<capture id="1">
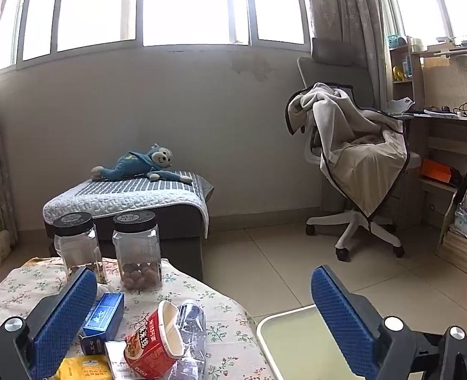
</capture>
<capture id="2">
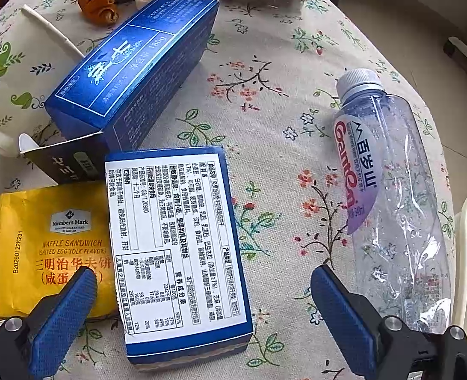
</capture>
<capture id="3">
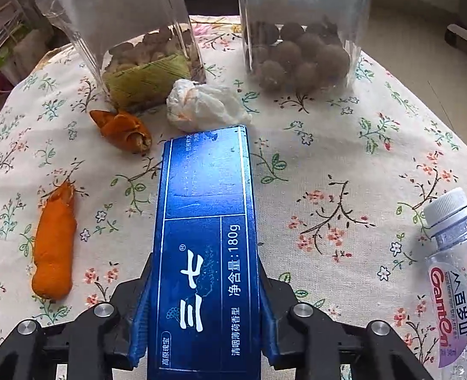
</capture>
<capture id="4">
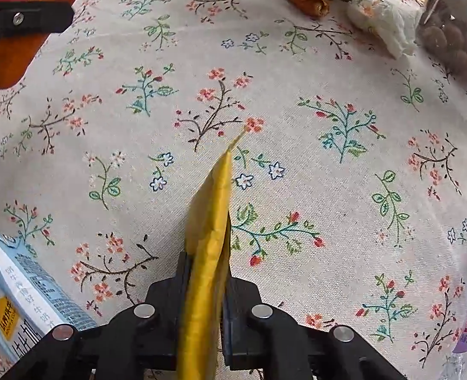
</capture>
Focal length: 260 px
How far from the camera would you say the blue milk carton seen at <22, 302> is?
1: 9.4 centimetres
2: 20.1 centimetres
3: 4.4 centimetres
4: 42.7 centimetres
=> 1: 9.4 centimetres
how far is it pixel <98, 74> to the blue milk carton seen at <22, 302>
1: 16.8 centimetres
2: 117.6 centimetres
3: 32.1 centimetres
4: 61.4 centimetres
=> 1: 16.8 centimetres
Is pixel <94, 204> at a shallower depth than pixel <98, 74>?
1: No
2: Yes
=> 2: Yes
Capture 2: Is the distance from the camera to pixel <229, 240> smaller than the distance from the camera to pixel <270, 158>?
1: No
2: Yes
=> 2: Yes
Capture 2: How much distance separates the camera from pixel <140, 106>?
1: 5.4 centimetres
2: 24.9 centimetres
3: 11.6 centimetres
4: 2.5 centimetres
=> 3: 11.6 centimetres
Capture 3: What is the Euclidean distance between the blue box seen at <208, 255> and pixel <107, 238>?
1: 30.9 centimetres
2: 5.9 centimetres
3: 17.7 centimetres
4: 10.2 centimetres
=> 4: 10.2 centimetres
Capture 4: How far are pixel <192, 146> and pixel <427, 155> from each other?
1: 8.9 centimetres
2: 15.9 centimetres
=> 2: 15.9 centimetres
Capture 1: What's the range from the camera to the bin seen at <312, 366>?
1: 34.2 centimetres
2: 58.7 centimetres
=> 1: 34.2 centimetres
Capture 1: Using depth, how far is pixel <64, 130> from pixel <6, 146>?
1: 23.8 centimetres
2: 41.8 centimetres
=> 2: 41.8 centimetres
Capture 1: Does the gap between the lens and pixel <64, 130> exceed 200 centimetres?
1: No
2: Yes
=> 1: No
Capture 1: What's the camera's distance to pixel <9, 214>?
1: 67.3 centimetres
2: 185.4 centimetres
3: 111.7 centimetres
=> 3: 111.7 centimetres
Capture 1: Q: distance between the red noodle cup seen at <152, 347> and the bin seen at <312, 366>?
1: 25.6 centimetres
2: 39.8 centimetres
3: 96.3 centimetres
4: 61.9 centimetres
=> 1: 25.6 centimetres
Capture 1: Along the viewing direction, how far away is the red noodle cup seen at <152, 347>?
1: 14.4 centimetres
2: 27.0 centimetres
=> 2: 27.0 centimetres
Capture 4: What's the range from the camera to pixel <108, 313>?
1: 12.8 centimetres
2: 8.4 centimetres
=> 1: 12.8 centimetres
